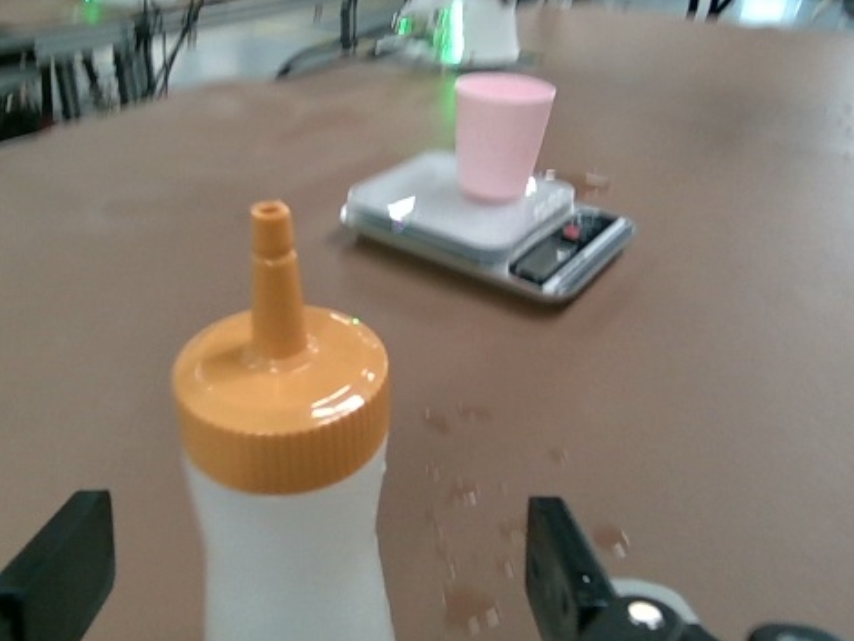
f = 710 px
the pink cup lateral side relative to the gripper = Right
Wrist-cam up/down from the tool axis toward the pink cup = Up
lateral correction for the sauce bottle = Left: 0.9 centimetres
